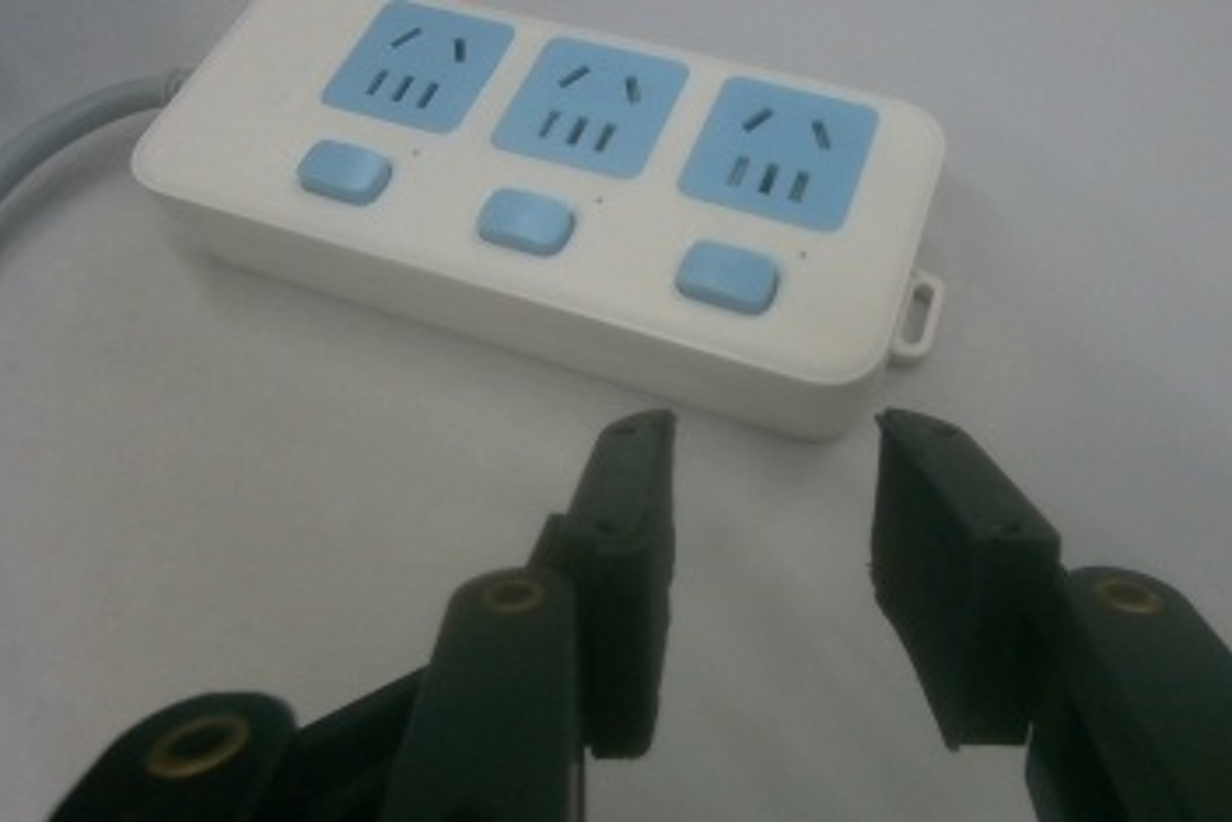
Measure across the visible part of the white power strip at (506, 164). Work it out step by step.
Actual size ≈ 17.6 cm
Edges: (198, 70), (938, 296)
Size in pixels = √((938 - 198)² + (296 - 70)²) = 774 px
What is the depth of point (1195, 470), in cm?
15.7
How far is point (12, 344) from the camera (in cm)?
17.8
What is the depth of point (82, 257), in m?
0.188
